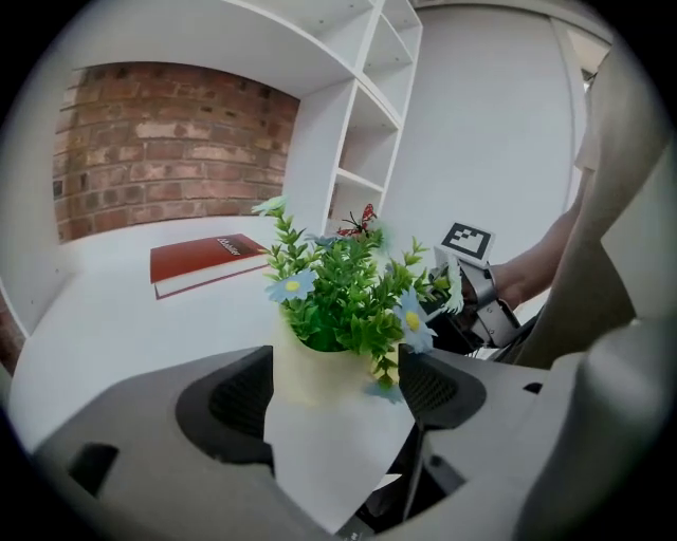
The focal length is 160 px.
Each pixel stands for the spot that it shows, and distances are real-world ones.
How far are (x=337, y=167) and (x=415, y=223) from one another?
0.609 meters

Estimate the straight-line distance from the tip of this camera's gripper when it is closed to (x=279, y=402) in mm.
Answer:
108

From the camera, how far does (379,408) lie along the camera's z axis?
0.471 feet

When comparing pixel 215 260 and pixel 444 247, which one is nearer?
pixel 444 247

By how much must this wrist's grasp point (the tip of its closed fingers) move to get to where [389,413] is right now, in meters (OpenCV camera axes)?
(0.048, 0.109, 0.029)

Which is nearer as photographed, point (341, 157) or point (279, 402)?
point (279, 402)

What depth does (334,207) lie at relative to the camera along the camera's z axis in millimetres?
708

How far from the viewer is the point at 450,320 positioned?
0.594 ft

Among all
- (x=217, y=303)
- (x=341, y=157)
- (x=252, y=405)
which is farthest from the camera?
(x=341, y=157)

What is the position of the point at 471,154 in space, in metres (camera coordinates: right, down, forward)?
(0.628, -0.551, 0.534)

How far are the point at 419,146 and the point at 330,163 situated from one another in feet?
2.206

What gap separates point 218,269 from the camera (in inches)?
10.50

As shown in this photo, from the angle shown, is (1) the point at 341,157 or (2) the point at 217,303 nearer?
(2) the point at 217,303

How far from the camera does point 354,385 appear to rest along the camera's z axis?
16.3cm

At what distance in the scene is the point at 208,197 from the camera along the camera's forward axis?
39.6cm

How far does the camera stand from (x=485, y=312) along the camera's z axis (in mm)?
133

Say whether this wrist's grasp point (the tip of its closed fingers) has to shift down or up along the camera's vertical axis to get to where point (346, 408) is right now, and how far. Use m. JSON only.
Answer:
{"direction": "down", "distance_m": 0.095}

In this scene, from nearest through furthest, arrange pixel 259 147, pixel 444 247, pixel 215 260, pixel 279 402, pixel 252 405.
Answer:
pixel 252 405 < pixel 279 402 < pixel 444 247 < pixel 215 260 < pixel 259 147

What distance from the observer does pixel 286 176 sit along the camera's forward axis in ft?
1.564

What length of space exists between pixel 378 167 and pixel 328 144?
27.0 centimetres

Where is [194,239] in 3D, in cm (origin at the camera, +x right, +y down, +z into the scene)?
(-40.4, -8.4, 34.8)

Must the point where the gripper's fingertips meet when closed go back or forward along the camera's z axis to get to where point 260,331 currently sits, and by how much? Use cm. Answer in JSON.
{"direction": "forward", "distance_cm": 9.7}

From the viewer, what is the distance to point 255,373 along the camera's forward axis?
0.062m

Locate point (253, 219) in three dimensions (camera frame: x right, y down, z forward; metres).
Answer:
(-0.283, -0.166, 0.474)

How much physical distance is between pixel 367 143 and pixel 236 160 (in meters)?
0.488

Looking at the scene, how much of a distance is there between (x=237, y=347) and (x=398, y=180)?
975mm

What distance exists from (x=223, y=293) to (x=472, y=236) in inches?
15.46
